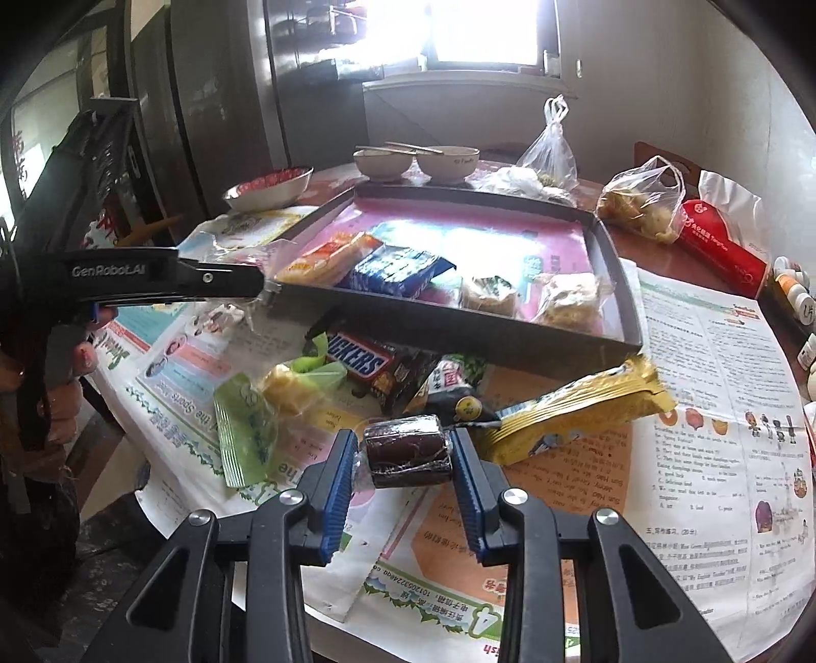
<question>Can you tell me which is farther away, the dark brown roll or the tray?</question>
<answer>tray</answer>
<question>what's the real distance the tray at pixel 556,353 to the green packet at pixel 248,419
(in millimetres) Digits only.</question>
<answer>188</answer>
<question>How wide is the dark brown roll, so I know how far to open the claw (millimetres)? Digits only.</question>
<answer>30</answer>
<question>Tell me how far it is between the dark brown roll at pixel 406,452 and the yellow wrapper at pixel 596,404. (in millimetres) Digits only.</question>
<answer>89</answer>
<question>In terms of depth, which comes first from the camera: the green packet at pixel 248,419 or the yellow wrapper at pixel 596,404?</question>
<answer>yellow wrapper</answer>
